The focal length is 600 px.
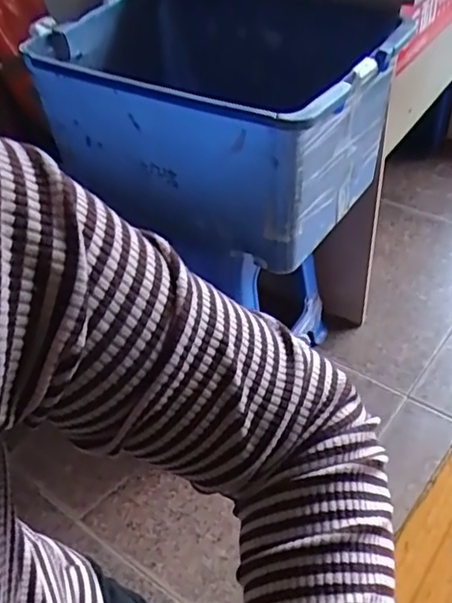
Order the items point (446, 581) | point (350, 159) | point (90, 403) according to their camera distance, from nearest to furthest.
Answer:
point (90, 403)
point (446, 581)
point (350, 159)

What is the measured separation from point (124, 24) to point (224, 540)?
3.171 ft

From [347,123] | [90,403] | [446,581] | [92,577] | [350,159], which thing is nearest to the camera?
[90,403]

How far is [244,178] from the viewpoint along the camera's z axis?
2.739ft

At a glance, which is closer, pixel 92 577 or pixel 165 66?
pixel 92 577

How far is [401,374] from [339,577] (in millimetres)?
1151

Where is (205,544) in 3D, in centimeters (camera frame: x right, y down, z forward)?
(-3.7, 44.7, 109.1)

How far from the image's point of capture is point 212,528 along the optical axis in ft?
3.639

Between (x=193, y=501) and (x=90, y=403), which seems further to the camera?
(x=193, y=501)

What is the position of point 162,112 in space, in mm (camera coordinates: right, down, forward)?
(-88, -263, 848)

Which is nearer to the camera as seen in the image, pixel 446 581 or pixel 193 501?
pixel 446 581

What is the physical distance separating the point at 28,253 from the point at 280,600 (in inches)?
7.06

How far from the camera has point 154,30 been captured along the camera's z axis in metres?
1.119

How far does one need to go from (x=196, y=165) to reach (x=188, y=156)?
0.018 m

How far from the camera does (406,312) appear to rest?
1.461m

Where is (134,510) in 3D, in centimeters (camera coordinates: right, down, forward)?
(-17.7, 40.5, 115.4)

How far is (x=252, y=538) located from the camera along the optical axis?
0.284 meters

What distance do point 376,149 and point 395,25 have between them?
216 millimetres

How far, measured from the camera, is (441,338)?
53.81 inches

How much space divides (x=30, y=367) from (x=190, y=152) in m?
0.709

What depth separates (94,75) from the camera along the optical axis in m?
0.884

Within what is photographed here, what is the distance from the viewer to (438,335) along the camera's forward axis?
1403 mm

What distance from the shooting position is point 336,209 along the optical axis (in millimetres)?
969
